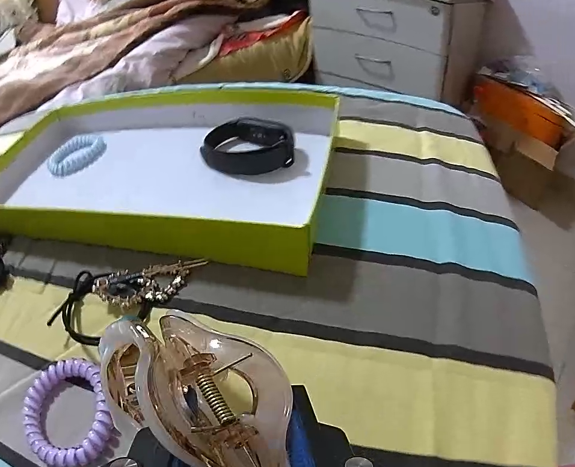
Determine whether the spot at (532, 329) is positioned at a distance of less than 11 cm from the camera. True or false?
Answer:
false
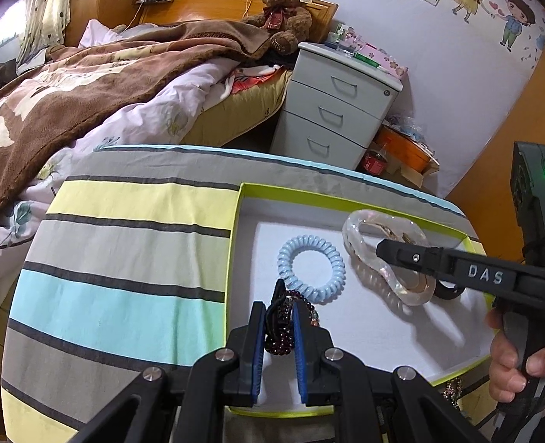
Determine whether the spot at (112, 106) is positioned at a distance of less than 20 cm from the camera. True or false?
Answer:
false
